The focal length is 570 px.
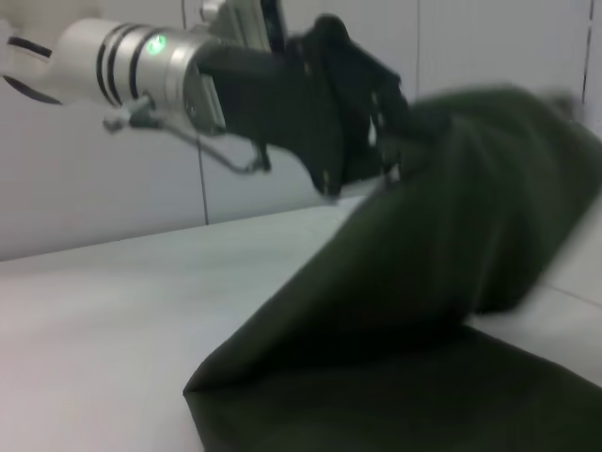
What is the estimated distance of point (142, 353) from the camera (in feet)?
1.530

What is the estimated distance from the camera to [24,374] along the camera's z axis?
442 mm

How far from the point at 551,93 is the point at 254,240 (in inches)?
28.19

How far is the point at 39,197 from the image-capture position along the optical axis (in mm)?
734

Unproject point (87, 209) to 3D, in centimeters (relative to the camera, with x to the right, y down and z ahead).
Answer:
(-29.3, -2.3, 76.5)

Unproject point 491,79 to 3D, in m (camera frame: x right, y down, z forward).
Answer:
(0.336, -0.268, 1.044)

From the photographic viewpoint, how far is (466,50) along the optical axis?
1000mm

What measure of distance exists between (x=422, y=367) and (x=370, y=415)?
0.070m

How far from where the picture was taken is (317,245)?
0.718m

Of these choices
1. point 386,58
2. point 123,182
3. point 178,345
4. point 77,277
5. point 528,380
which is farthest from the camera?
point 386,58

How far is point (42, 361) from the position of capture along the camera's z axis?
0.461m

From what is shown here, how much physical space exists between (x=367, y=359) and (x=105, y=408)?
0.186m

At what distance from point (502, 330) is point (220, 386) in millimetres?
235

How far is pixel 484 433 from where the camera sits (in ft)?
1.107

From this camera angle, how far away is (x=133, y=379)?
0.427 metres

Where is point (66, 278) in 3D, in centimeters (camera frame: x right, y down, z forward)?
(-27.0, 5.8, 64.6)

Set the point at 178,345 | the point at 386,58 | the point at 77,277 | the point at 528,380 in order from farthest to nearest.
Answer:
the point at 386,58
the point at 77,277
the point at 178,345
the point at 528,380

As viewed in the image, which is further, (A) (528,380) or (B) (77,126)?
(B) (77,126)

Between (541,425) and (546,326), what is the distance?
0.150 meters

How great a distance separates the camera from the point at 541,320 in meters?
0.485

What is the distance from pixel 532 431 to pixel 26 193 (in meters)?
0.642

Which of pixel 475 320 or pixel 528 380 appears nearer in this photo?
pixel 528 380

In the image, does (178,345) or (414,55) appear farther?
(414,55)
